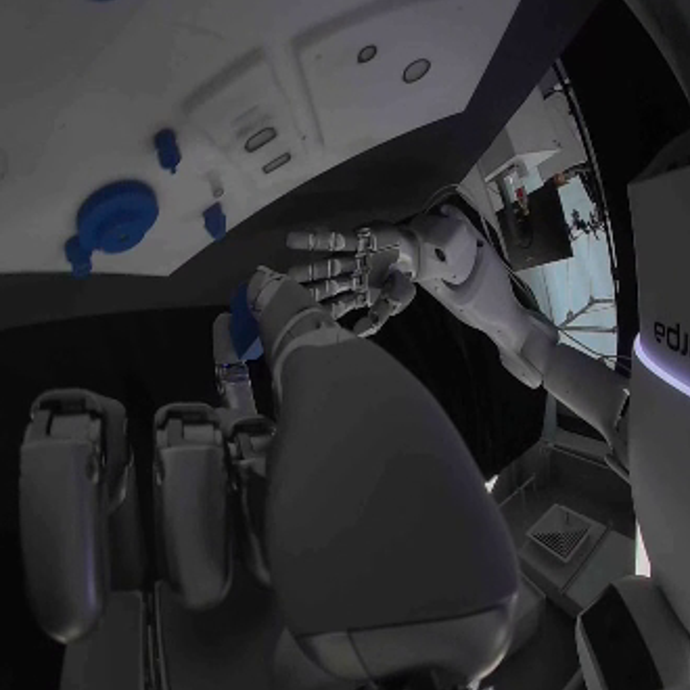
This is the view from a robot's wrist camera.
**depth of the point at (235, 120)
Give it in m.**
0.146 m

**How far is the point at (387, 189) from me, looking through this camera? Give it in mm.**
430 mm

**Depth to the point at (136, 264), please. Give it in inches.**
9.4 in

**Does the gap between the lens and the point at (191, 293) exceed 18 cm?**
yes

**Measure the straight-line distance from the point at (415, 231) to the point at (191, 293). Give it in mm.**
374 mm

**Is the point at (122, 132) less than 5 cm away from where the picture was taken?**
no

